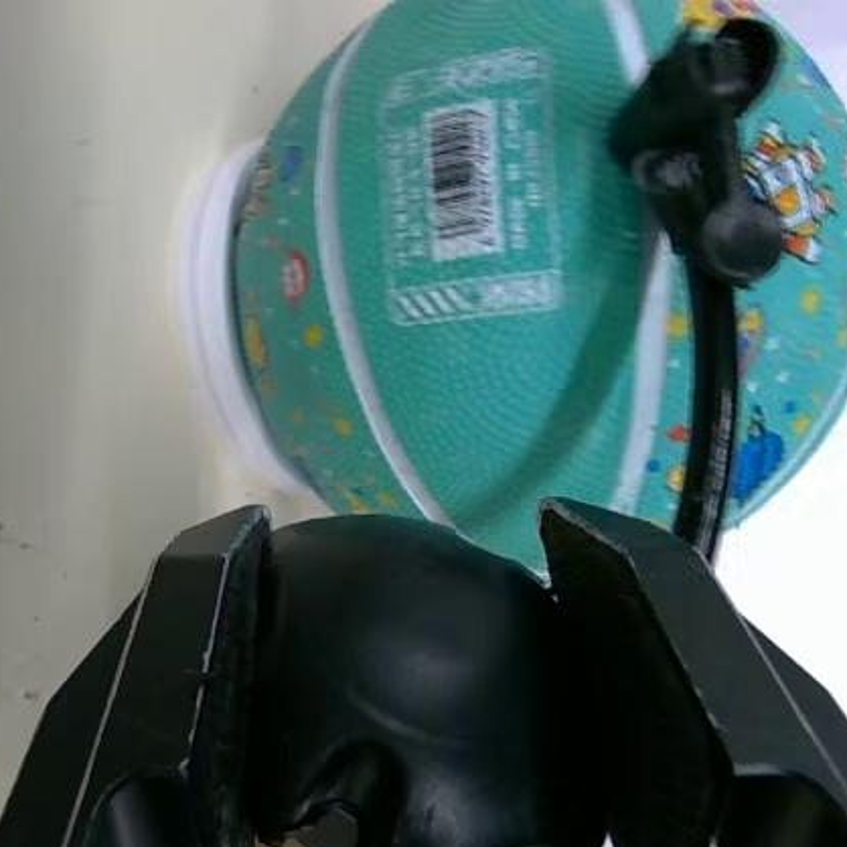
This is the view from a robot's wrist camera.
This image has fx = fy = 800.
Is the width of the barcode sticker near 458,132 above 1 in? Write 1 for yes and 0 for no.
0
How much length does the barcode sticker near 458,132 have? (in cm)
Based on the photo, the length of the barcode sticker near 458,132 is estimated at 3.0 cm.
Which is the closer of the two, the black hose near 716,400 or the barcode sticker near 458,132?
Between the barcode sticker near 458,132 and the black hose near 716,400, the nearer to the camera turns out to be the black hose.
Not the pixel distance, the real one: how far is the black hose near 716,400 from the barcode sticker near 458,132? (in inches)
The 3D distance between the black hose near 716,400 and the barcode sticker near 458,132 comes to 2.9 in.
